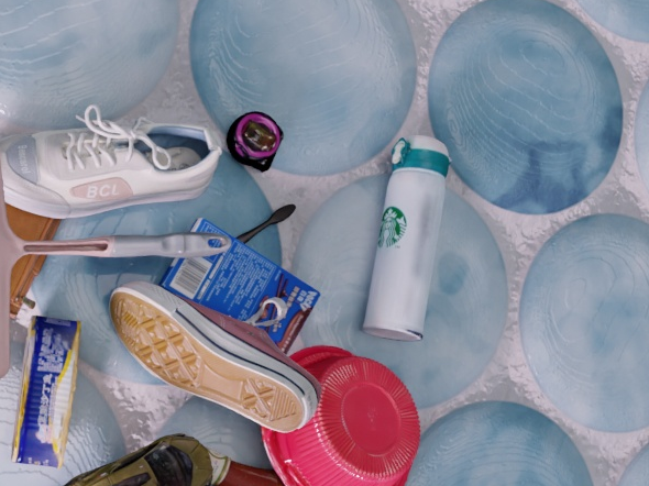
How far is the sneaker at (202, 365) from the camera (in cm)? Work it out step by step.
Edge pixels: (110, 308), (318, 405)
True size across the line of sight ≈ 23.3 cm
Apparent size = √((318 - 110)² + (405 - 308)²) = 230 px
Focal length ≈ 1010 px
Depth = focal length · true size / apparent size = 1010 · 23.3 / 230 = 102.3 cm
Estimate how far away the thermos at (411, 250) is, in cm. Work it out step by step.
Edge pixels: (425, 136), (390, 339)
True size across the line of sight ≈ 22.9 cm
Apparent size = √((425 - 390)² + (339 - 136)²) = 206 px
Depth = focal length · true size / apparent size = 1010 · 22.9 / 206 = 112.3 cm
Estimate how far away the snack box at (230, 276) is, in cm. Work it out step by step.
Edge pixels: (173, 260), (299, 333)
True size across the line of sight ≈ 15.5 cm
Apparent size = √((299 - 173)² + (333 - 260)²) = 146 px
Depth = focal length · true size / apparent size = 1010 · 15.5 / 146 = 107.2 cm
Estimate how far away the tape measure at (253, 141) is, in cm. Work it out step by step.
Edge pixels: (265, 113), (241, 164)
True size across the line of sight ≈ 6.0 cm
Apparent size = √((265 - 241)² + (164 - 113)²) = 56 px
Depth = focal length · true size / apparent size = 1010 · 6.0 / 56 = 108.2 cm
